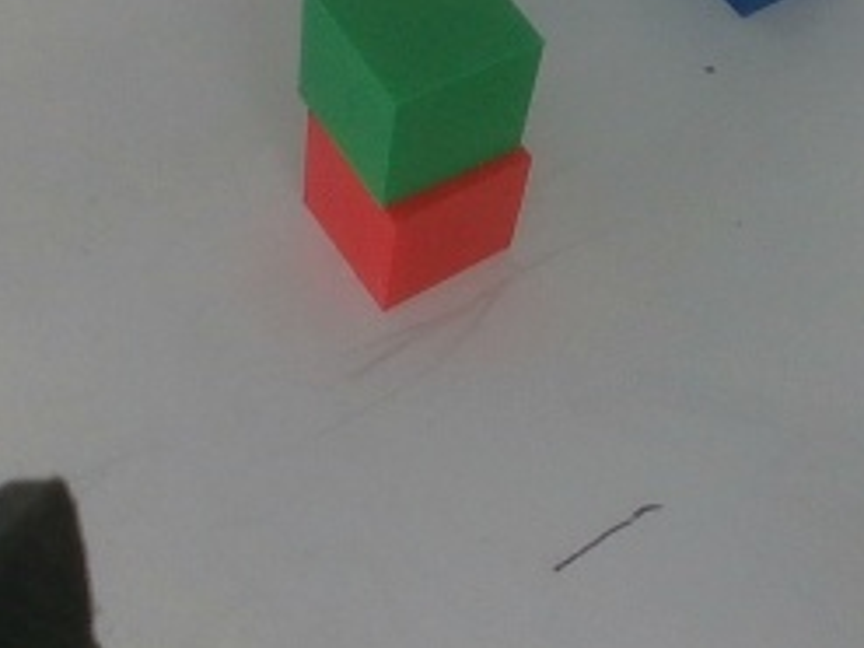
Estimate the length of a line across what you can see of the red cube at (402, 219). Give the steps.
Actual size ~ 6.7 cm
Edge pixels: (310, 206), (511, 236)
Size in pixels = sqrt((511 - 310)**2 + (236 - 206)**2) = 203 px
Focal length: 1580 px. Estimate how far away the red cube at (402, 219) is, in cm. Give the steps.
Depth = focal length * actual size / size in pixels = 1580 * 6.7 / 203 = 52.1 cm
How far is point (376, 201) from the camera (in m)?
0.48
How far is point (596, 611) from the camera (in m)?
0.47
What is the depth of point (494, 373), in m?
0.51
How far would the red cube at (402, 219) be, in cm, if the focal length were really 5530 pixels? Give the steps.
Depth = focal length * actual size / size in pixels = 5530 * 6.7 / 203 = 182.5 cm
